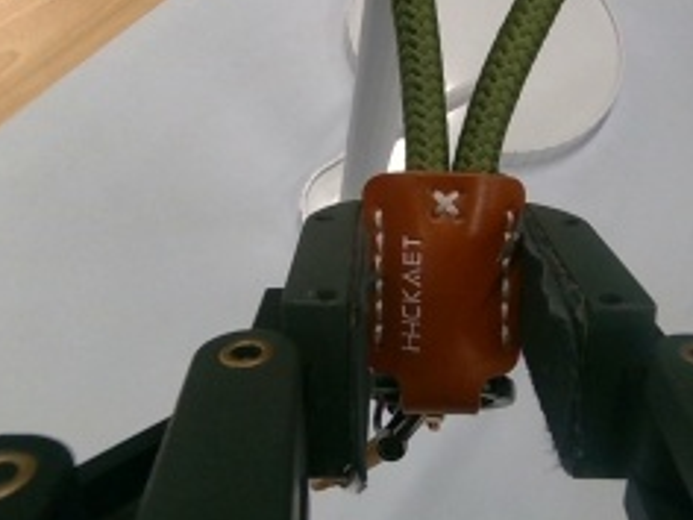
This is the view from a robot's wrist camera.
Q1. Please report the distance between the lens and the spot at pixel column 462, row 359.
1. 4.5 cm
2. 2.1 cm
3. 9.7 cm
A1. 3

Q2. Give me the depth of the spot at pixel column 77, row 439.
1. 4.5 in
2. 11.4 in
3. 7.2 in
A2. 2

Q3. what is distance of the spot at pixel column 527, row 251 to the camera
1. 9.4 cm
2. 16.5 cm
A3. 1

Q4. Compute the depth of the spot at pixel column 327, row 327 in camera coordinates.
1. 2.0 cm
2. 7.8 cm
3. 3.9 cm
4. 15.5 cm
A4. 2

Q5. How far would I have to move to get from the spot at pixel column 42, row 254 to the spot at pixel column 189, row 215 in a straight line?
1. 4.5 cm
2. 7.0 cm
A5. 2

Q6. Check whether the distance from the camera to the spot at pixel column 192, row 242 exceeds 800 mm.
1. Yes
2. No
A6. 2

